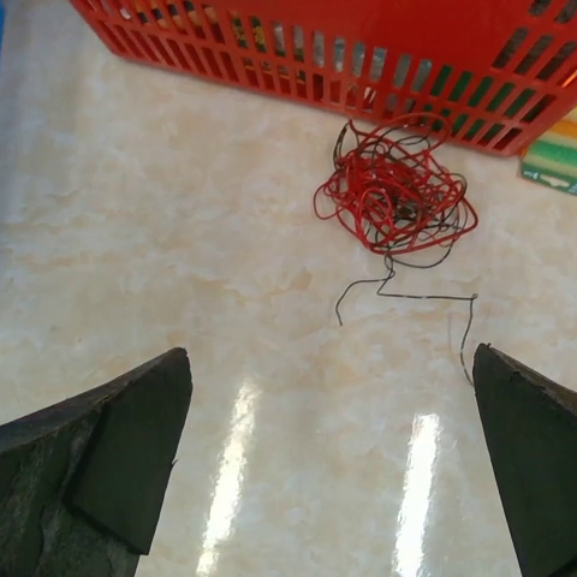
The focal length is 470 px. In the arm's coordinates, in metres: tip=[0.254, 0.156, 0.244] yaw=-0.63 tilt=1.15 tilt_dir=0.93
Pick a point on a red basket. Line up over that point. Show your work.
Red basket: at (321, 48)
Where the gripper would land: (324, 399)
Gap right in the picture ~ -0.008 m
Gap up in the picture ~ 0.247 m
Picture right, in the arm's axes = (cos(yaw), sin(yaw)) = (cos(-0.63), sin(-0.63)) = (0.808, -0.589)
Picture up, in the arm's axes = (-sin(yaw), cos(yaw)) = (0.589, 0.808)
Move = gap right * picture right + gap up * picture up = -0.008 * (0.808, -0.589) + 0.247 * (0.589, 0.808) = (0.139, 0.204) m
New position = tip + move = (0.254, 0.156) + (0.139, 0.204) = (0.393, 0.360) m
Length of the move = sqrt(0.139**2 + 0.204**2) = 0.247 m
Lined up already (within 0.02 m)? 0.247 >= 0.02, so no
